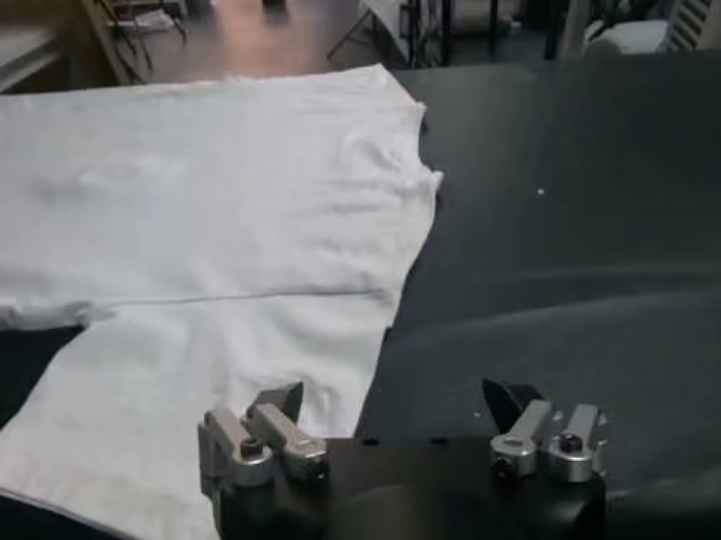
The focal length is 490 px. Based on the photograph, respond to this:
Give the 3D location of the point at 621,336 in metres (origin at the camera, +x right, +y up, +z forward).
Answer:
(0.158, -0.040, 0.286)

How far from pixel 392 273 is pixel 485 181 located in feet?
0.524

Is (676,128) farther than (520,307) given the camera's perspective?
Yes

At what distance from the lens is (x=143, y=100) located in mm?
596

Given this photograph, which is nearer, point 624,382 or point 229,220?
point 624,382

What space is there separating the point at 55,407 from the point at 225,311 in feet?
0.338

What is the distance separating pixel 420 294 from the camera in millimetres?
321

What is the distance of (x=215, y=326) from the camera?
0.979 feet

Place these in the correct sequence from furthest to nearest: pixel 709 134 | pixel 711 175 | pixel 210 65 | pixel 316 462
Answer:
1. pixel 210 65
2. pixel 709 134
3. pixel 711 175
4. pixel 316 462

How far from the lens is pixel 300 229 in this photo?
1.240 ft

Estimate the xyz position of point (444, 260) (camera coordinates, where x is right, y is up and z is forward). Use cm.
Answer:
(6.0, 0.7, 34.7)

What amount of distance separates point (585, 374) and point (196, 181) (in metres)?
0.353

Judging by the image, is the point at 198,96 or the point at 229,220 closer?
the point at 229,220

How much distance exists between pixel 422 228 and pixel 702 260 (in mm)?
205

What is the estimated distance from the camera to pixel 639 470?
0.222 metres

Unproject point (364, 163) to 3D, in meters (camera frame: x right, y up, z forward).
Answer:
(0.004, 0.101, 0.461)

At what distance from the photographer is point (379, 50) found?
3.603 meters

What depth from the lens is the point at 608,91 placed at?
23.76 inches

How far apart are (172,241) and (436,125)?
1.024 ft

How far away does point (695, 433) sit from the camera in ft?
0.774

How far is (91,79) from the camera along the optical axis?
1208mm

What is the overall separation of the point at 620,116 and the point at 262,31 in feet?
13.829

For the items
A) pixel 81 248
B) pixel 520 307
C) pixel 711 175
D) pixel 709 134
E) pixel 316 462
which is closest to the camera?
pixel 316 462
